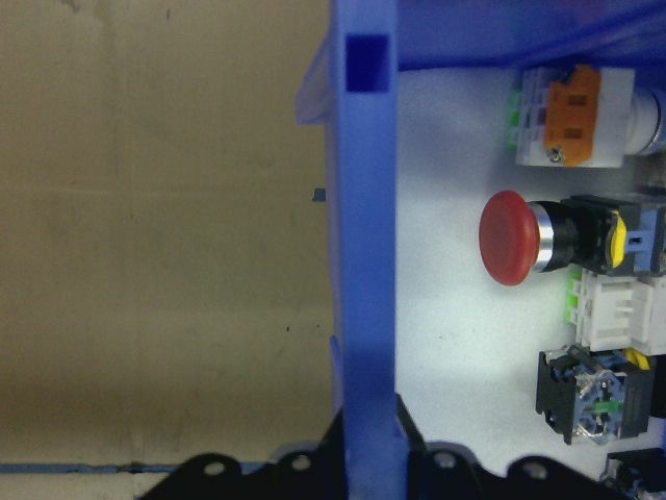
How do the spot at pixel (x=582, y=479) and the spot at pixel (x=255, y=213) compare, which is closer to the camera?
Of the spot at pixel (x=582, y=479) and the spot at pixel (x=255, y=213), the one in front from the camera's view is the spot at pixel (x=582, y=479).
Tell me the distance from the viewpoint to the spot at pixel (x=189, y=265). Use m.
The spot at pixel (x=189, y=265) is at a depth of 0.361 m.
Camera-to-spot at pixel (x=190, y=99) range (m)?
In this image, the depth of the spot at pixel (x=190, y=99) is roughly 0.332 m.
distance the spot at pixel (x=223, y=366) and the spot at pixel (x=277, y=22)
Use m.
The straight-line distance between the spot at pixel (x=223, y=366) and the spot at pixel (x=277, y=22) is 0.259 m.
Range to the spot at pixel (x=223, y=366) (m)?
The spot at pixel (x=223, y=366) has a depth from the camera of 0.384 m.
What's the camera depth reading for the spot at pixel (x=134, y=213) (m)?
The spot at pixel (x=134, y=213) is at a depth of 0.348 m.
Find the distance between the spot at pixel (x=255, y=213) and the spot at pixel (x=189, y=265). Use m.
Straight-line distance, the spot at pixel (x=255, y=213) to the spot at pixel (x=189, y=265): 0.063 m.
